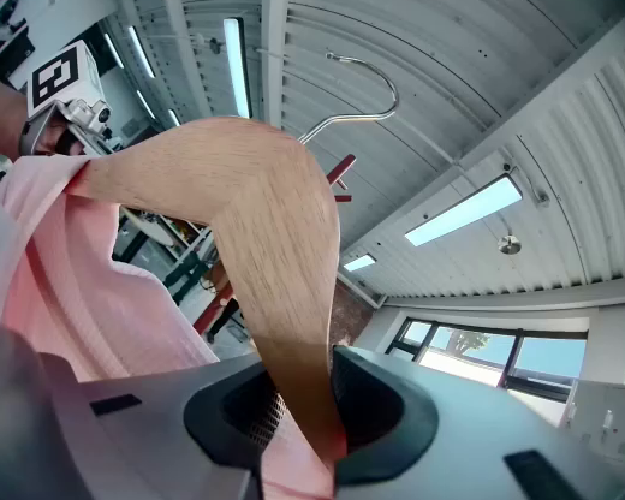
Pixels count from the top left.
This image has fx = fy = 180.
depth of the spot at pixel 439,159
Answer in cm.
131.5 centimetres
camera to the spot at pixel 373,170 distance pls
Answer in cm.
194.2 centimetres
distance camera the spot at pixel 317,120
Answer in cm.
183.6 centimetres
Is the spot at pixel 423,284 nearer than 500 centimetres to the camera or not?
yes
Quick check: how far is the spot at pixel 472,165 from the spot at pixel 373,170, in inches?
43.6 inches
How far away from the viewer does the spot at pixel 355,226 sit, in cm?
326.1 centimetres
